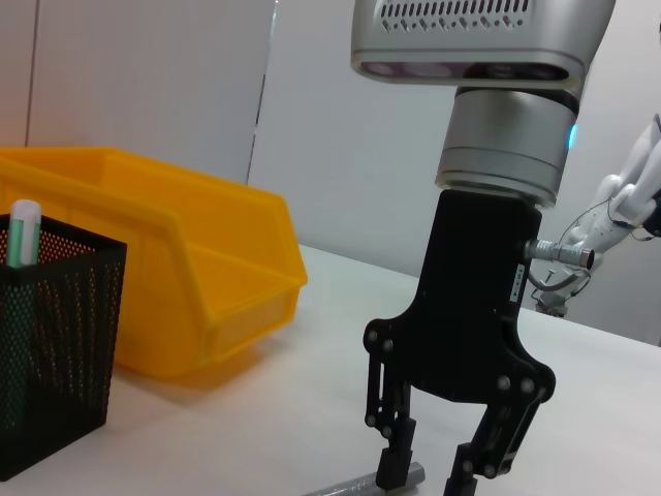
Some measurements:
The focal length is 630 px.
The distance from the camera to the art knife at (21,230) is 34.1 centimeters.
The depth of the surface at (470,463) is 27.9 centimeters.
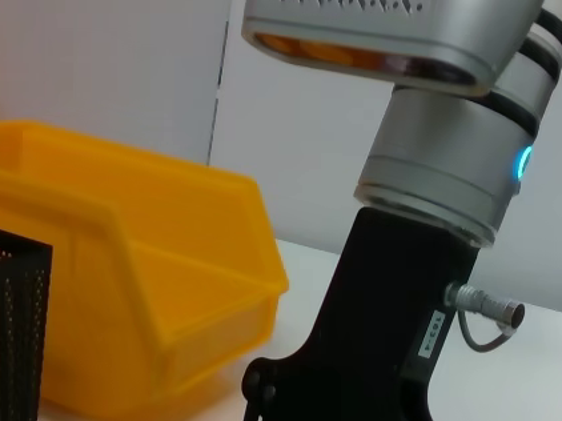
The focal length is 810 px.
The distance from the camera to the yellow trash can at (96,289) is 39.9 centimeters.
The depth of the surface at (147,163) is 52.7 centimeters.
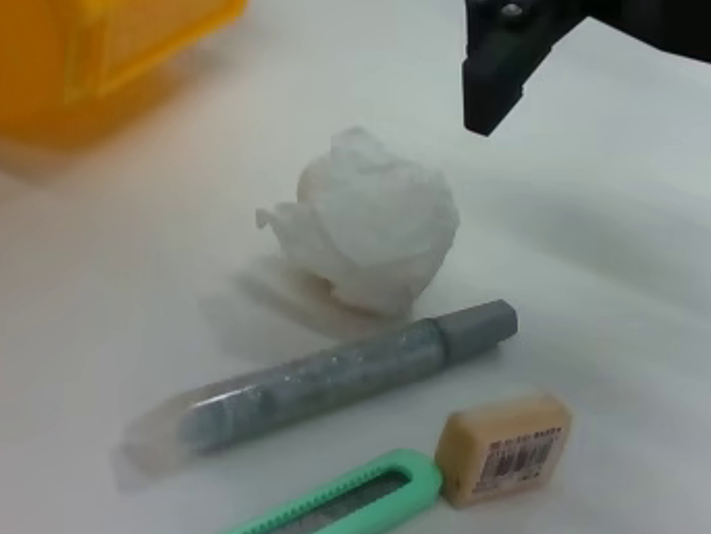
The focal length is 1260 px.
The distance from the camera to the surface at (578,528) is 32.2 centimeters.
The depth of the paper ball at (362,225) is 34.8 centimeters.
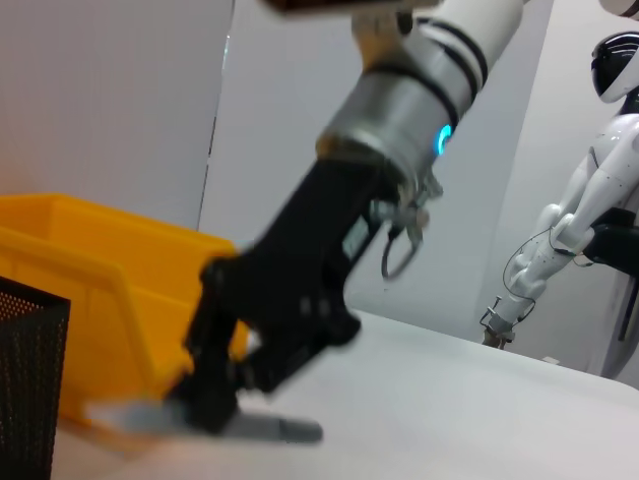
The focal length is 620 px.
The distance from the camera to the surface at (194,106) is 78.9 centimeters.
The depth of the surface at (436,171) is 80.8 centimeters.
